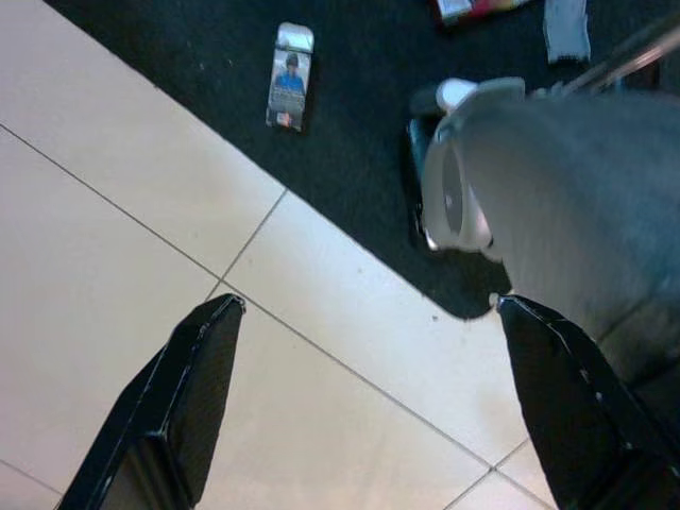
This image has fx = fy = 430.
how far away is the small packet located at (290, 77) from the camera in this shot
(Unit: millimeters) 561 mm
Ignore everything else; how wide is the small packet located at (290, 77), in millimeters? 52 mm
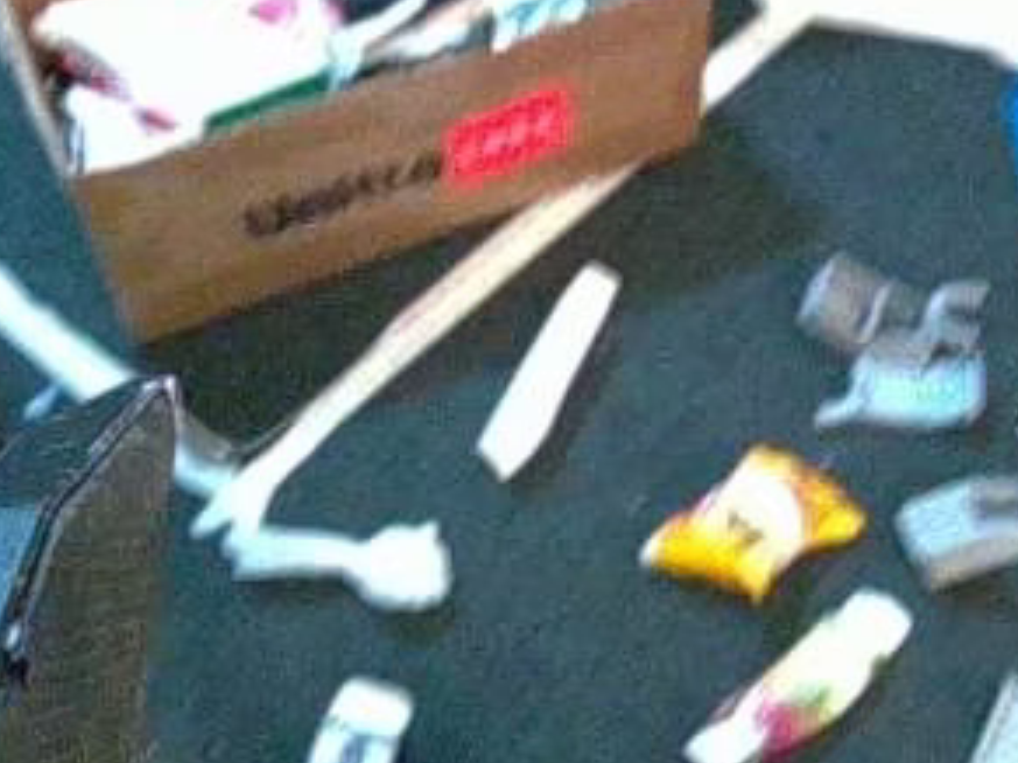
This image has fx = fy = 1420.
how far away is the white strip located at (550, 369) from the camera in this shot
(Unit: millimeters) 966 mm
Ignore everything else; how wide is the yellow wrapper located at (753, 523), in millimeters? 65 mm
